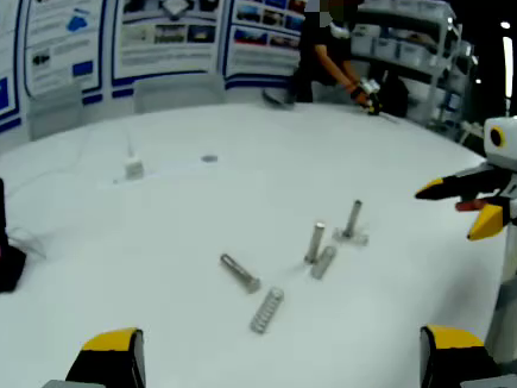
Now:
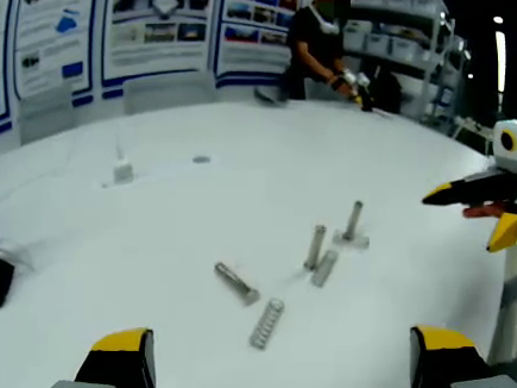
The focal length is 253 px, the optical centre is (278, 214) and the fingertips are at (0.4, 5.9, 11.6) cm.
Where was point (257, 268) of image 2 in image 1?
[259, 259]
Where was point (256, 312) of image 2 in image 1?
[257, 300]
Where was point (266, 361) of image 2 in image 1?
[265, 346]
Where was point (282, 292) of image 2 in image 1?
[282, 282]
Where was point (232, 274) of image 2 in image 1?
[236, 264]
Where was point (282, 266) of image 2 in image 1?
[283, 258]
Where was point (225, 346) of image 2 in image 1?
[226, 332]
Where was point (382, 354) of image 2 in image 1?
[382, 352]
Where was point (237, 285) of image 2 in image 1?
[240, 274]
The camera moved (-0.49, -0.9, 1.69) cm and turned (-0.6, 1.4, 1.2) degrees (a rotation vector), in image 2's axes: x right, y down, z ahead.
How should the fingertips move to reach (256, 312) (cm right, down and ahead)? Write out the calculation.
Same point in image 1: (257, 300)
Lens distortion: too large to triangulate
Depth by eye ≈ 23.6 cm
Right of the camera ≈ -2.2 cm
Down from the camera ≈ 9.7 cm
Offset = (right, down, depth) - fingertips = (-2.2, 9.7, 23.6) - (0.4, 5.9, 11.6) = (-2.6, 3.8, 12.0) cm
Is that point where the fingertips would close? no
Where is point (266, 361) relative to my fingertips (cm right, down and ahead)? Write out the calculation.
Same point in image 1: (265, 346)
Lens distortion: too large to triangulate
Depth by eye ≈ 19.5 cm
Right of the camera ≈ -1.0 cm
Down from the camera ≈ 12.9 cm
Offset = (right, down, depth) - fingertips = (-1.0, 12.9, 19.5) - (0.4, 5.9, 11.6) = (-1.4, 7.0, 7.9) cm
Is that point where the fingertips would close? no
